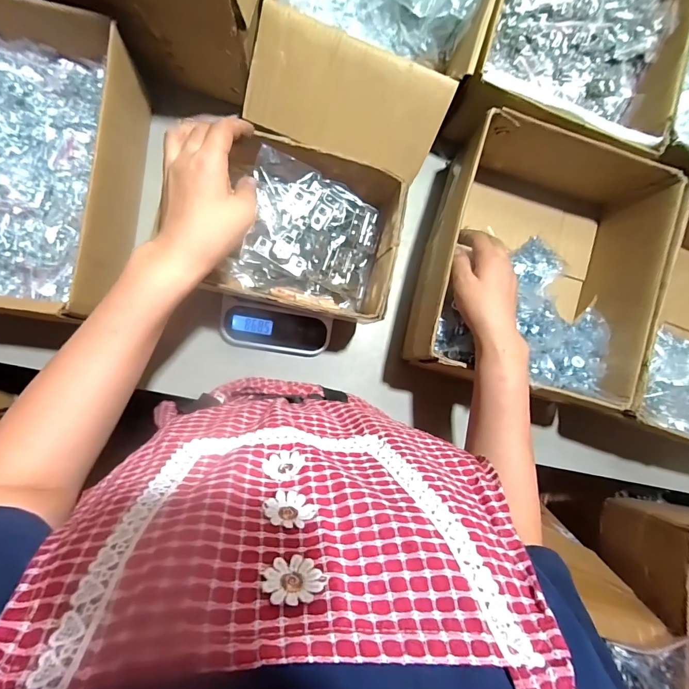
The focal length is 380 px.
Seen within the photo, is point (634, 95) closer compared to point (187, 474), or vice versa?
point (187, 474)

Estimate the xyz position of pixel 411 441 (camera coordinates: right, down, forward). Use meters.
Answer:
(0.052, 0.076, 0.295)

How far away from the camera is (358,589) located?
0.181m

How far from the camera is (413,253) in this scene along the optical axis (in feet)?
1.823

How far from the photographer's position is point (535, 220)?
58.2 cm

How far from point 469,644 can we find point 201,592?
0.121 meters

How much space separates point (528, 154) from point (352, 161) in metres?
0.249

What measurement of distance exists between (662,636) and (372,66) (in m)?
0.763

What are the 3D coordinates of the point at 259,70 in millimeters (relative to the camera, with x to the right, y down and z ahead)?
(-99, -318, 442)

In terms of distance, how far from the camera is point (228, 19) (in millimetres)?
394

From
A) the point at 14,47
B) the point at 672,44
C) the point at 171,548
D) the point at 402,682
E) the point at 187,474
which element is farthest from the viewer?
the point at 672,44

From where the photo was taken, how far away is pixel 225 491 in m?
0.212

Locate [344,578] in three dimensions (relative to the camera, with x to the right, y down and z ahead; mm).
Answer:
(0, 114, 184)

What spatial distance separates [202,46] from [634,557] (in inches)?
36.88

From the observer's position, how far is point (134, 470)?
0.798 feet

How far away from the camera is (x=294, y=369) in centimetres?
52.3

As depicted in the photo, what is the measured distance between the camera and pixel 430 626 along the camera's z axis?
0.173 m

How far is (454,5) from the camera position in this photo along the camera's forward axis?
495mm

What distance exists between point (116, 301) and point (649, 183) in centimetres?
64.2

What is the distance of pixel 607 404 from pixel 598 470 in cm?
23.3

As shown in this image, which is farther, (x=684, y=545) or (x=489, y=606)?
(x=684, y=545)

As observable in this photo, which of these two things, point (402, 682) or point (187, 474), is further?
point (187, 474)

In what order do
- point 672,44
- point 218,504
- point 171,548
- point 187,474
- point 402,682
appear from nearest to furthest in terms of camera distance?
point 402,682 < point 171,548 < point 218,504 < point 187,474 < point 672,44
